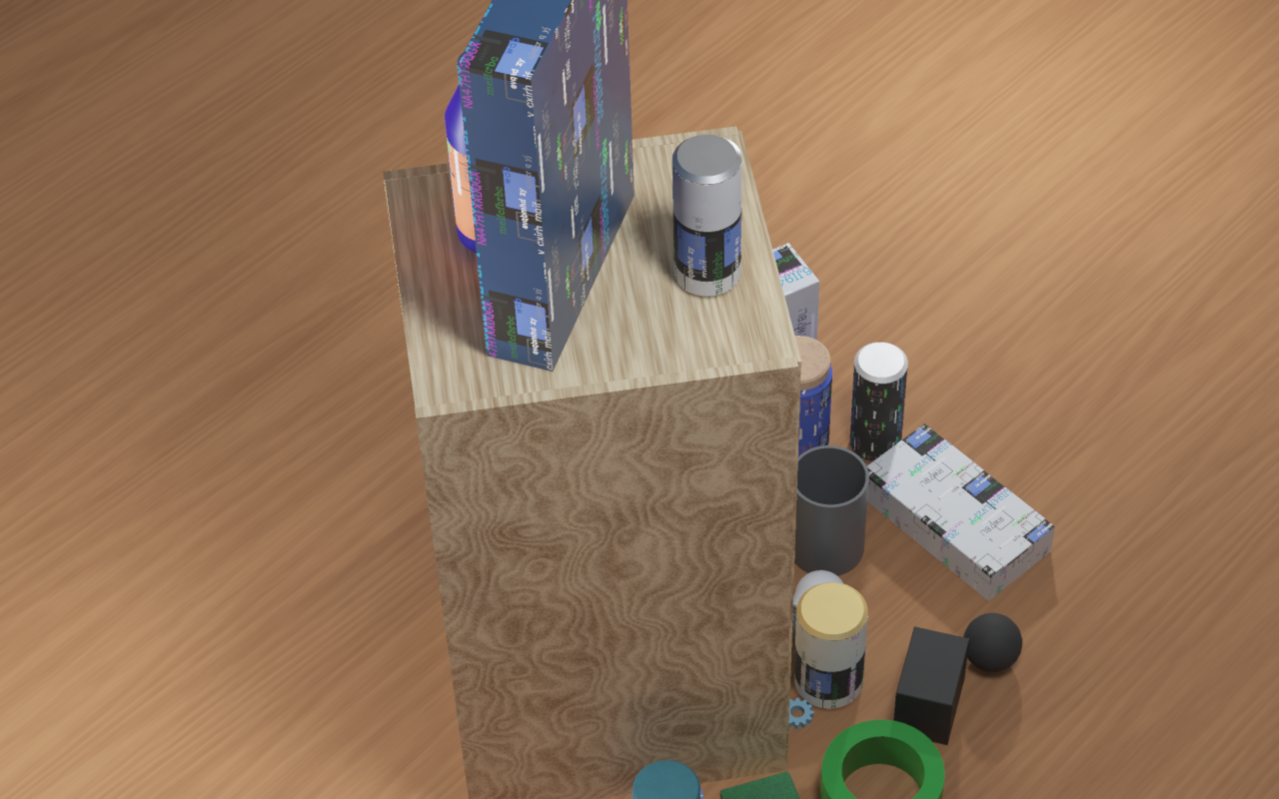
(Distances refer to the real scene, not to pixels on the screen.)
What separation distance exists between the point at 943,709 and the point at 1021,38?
3.237ft

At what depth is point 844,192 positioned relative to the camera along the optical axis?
300.5 centimetres

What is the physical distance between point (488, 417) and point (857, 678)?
629 millimetres

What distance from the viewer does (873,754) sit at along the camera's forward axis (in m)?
2.514

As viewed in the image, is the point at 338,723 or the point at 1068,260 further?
the point at 1068,260

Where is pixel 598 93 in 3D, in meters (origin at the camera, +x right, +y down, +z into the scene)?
(-0.031, -0.229, 2.017)

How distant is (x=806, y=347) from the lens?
268.5 cm

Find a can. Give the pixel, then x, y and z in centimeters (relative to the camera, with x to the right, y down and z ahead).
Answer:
(830, 644), at (17.6, 22.6, 248.1)

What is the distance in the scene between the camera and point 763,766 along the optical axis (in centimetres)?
251.3

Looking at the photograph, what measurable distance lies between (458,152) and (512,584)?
14.91 inches

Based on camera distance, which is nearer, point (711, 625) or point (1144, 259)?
point (711, 625)

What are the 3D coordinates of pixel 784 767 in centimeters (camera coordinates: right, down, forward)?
(13.6, 34.4, 252.0)

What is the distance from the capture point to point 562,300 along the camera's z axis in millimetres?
2055

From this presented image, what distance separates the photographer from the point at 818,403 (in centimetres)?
268.7

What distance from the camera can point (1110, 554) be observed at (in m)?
2.676

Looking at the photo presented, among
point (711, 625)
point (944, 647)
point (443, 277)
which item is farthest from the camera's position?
point (944, 647)

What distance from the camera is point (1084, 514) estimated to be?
106.64 inches

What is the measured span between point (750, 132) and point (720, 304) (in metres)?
0.978
